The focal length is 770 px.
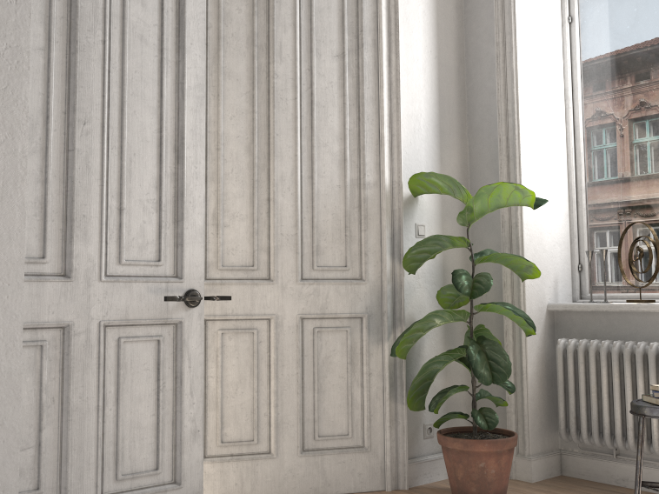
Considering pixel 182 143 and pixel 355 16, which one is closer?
pixel 182 143

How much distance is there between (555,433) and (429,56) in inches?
87.6

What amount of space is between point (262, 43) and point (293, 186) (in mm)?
763

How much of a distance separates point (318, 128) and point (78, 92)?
1.37m

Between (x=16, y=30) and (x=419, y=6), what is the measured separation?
7.64ft

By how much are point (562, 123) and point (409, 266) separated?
4.56 ft

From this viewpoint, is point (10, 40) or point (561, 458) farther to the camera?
point (561, 458)

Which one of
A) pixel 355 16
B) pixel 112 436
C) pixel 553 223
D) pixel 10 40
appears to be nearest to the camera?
pixel 10 40

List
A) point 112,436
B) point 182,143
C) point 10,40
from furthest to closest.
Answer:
1. point 182,143
2. point 112,436
3. point 10,40

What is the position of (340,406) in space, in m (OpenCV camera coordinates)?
(0.05, 0.81, 3.96)

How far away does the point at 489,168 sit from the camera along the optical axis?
4.44 meters

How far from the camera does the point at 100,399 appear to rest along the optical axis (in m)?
3.01

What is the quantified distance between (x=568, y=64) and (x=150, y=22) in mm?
2564

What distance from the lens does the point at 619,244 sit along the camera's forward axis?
425 cm

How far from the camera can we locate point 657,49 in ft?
13.9

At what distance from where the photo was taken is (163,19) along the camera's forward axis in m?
3.30

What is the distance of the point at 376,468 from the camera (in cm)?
397

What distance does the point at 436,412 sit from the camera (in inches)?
151

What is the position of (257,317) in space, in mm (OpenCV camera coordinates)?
(-357, 352, 3840)

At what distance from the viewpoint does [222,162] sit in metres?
3.85

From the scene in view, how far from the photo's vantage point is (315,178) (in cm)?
398

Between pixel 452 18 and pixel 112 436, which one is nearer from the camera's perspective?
pixel 112 436

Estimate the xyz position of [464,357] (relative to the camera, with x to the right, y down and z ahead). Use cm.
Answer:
(69, 56, 396)
